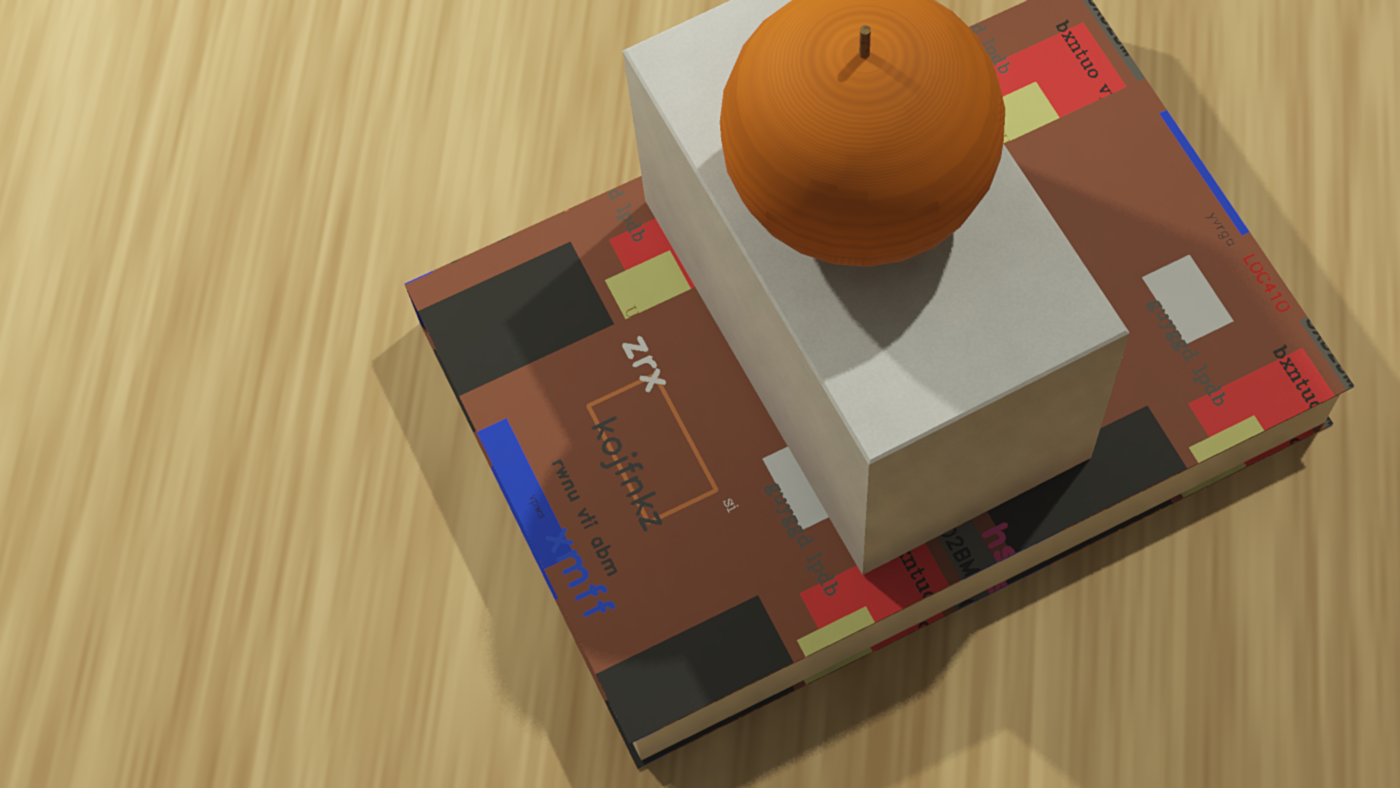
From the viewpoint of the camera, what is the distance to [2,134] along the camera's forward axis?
28.00 inches

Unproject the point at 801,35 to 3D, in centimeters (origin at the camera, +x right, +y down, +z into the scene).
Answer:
(2.3, -8.3, 50.7)

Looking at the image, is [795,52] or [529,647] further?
[529,647]

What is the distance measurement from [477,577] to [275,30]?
0.205 meters

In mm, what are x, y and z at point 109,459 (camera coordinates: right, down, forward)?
(-179, 20, 664)

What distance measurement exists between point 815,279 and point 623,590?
4.48 inches

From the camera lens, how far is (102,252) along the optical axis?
0.692 m

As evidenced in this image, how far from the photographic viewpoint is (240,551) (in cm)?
65.0

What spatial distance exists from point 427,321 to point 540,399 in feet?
0.140

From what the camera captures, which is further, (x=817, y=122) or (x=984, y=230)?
(x=984, y=230)

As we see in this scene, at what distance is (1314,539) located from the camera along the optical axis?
0.635 meters

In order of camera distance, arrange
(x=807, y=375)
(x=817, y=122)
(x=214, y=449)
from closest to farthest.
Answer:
(x=817, y=122) → (x=807, y=375) → (x=214, y=449)

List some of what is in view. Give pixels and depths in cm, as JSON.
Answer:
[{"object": "box", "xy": [888, 348], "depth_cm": 54.1}]

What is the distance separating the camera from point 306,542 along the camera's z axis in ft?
2.132

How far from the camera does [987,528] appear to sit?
611 millimetres

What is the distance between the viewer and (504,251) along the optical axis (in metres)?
0.653

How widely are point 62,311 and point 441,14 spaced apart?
0.156 meters

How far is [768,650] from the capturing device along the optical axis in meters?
0.600
